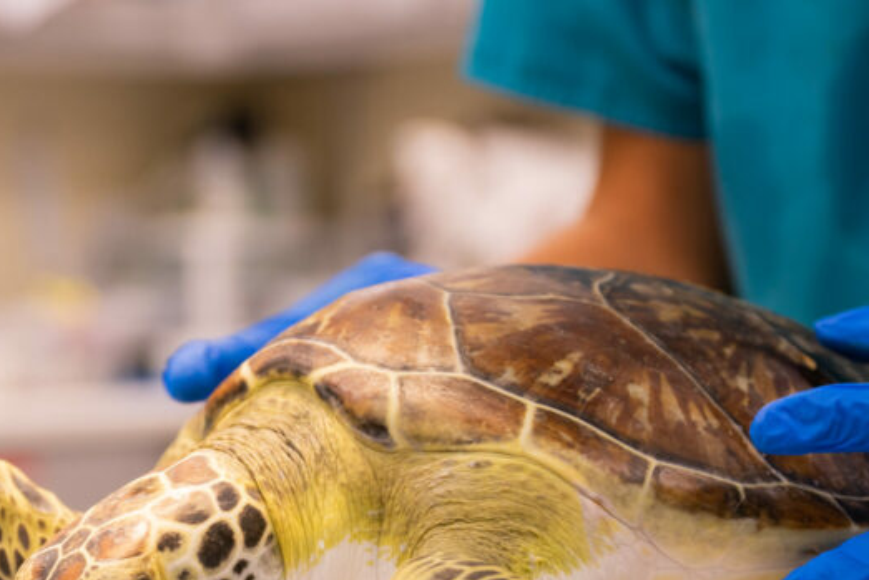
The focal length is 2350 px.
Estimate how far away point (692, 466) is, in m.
0.91
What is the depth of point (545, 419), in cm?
90.3
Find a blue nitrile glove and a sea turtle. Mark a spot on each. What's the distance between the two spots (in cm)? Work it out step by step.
Blue nitrile glove: pixel (245, 344), depth ≈ 107.6 cm
Sea turtle: pixel (391, 530), depth ≈ 91.6 cm
Offset in the image plane ≈ 10.6 cm
Depth offset = 107.6 − 91.6 = 16.0 cm
Distance = √(offset in the image plane² + depth offset²) = √(10.6² + 16.0²) = 19.2 cm
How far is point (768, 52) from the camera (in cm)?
139.9
